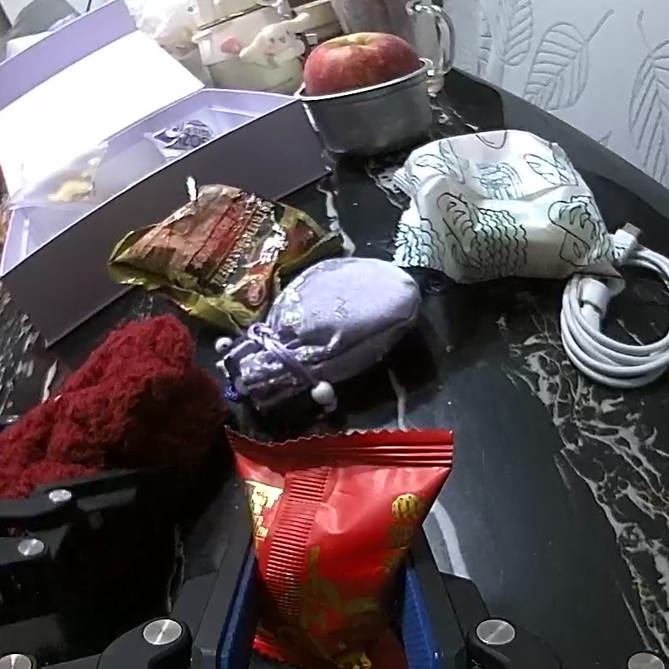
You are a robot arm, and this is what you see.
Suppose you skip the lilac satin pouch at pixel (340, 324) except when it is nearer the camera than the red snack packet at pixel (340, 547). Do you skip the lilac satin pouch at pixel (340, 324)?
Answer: yes
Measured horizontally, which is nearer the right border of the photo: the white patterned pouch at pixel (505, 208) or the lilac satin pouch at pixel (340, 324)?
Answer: the white patterned pouch
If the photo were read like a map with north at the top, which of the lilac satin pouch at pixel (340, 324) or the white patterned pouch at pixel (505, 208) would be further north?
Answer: the white patterned pouch
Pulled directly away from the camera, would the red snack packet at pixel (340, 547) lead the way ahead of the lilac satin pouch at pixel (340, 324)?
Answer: no
